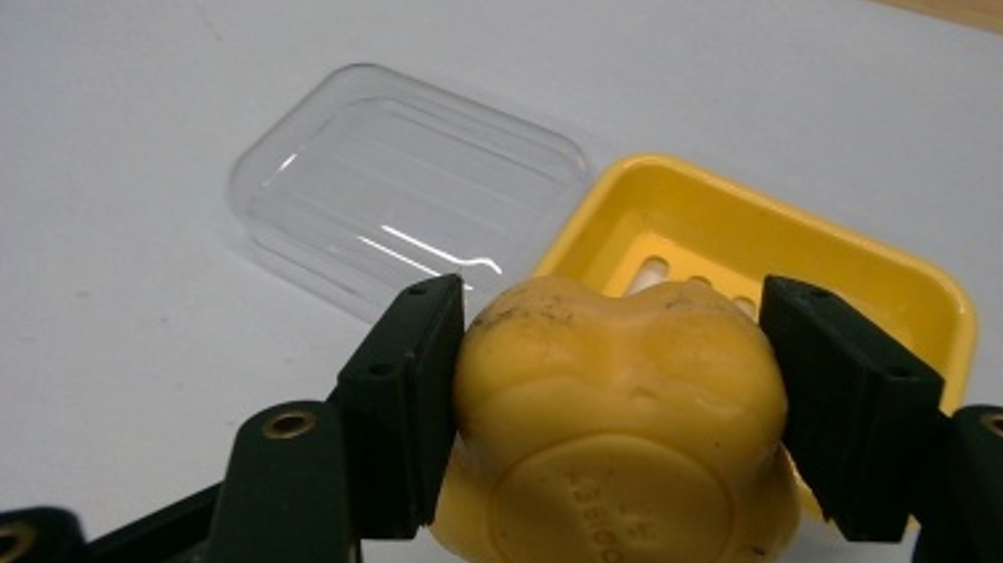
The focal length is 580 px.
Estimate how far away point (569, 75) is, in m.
0.282
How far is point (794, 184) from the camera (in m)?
0.249
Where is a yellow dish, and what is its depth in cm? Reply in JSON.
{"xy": [773, 253], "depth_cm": 20.6}
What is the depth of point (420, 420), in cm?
7.4
